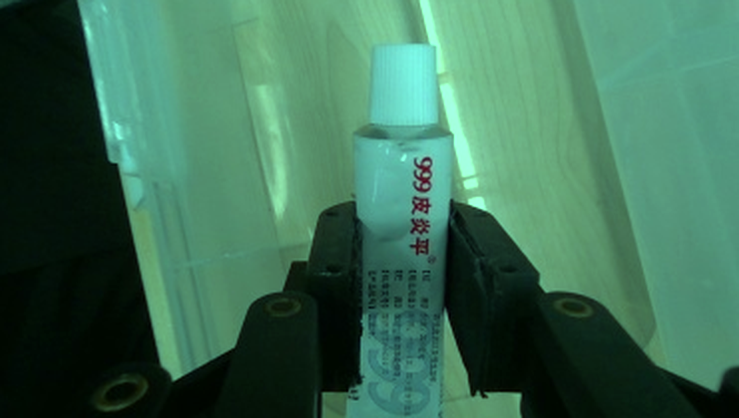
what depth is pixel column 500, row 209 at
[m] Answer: 0.229 m
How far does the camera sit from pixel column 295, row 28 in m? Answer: 0.239 m
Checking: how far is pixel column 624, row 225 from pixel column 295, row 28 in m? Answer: 0.205 m
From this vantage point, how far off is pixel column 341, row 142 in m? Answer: 0.234 m
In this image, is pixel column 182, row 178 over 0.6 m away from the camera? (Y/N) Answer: N
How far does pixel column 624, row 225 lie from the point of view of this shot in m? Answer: 0.224 m
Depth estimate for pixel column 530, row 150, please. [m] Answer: 0.229 m
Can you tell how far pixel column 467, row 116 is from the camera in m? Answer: 0.232 m
